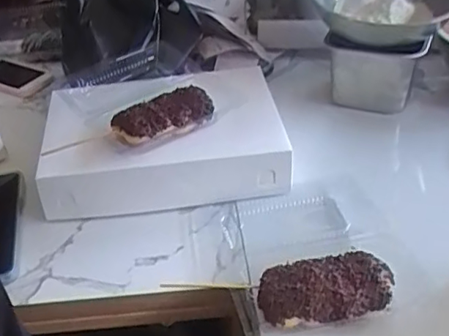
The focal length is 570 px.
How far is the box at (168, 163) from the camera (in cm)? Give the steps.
Endpoints: (36, 171), (289, 139)
Real span ≈ 29.8 cm
Span in pixels = √((289 - 36)² + (171 - 139)²) = 255 px
Depth = focal length · real span / span in pixels = 570 · 29.8 / 255 = 66.6 cm
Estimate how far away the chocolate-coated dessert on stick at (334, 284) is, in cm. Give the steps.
Endpoints: (257, 301), (394, 277)
Real span ≈ 12.1 cm
Span in pixels = √((394 - 257)² + (301 - 277)²) = 139 px
Depth = focal length · real span / span in pixels = 570 · 12.1 / 139 = 49.6 cm
